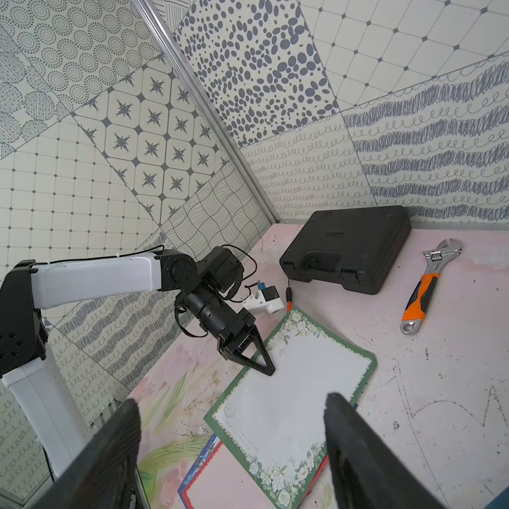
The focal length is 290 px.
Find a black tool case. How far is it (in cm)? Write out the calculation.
Pixel: (347, 246)
Edge pixels: (298, 233), (398, 252)
Apparent size = sqrt((398 - 298)**2 + (252 - 233)**2) = 102 px
Physical size ~ 22.4 cm
Distance from the camera = focal length * physical size / apparent size = 290 * 22.4 / 102 = 63.7 cm
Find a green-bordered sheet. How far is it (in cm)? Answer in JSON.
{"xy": [264, 418], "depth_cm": 49.2}
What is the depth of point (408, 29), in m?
0.423
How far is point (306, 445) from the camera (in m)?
0.422
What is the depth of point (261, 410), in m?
0.504
